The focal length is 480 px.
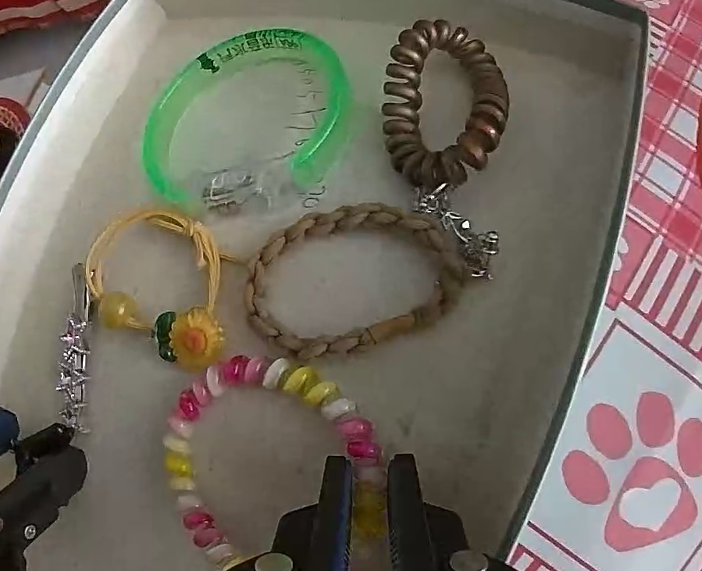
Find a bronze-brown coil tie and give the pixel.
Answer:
(445, 108)

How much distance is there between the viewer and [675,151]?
13.0cm

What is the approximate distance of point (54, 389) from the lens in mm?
161

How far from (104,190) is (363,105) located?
0.362 ft

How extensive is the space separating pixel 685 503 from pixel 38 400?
0.765 ft

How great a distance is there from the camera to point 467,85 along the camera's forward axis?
14.4 centimetres

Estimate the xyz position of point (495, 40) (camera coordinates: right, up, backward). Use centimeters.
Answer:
(4.8, 8.7, -14.6)

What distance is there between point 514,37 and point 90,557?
0.782 ft

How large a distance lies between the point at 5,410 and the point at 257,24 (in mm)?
190

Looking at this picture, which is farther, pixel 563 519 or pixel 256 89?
pixel 256 89

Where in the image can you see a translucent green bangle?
(246, 108)

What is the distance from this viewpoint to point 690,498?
103 millimetres

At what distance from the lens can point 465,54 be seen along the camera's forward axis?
0.463 ft

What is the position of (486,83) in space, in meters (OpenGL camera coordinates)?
(0.041, 0.063, -0.135)

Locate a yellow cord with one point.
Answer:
(144, 264)

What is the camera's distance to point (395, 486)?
0.322ft

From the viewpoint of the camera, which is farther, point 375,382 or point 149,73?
point 149,73

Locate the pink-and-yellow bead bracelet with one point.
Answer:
(254, 444)

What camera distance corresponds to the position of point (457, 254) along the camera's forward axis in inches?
5.20

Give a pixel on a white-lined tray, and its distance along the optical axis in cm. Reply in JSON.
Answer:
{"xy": [605, 147], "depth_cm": 12.9}

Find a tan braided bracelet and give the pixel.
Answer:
(355,287)

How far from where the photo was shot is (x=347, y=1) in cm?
15.8

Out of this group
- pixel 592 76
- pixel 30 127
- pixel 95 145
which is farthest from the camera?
pixel 95 145
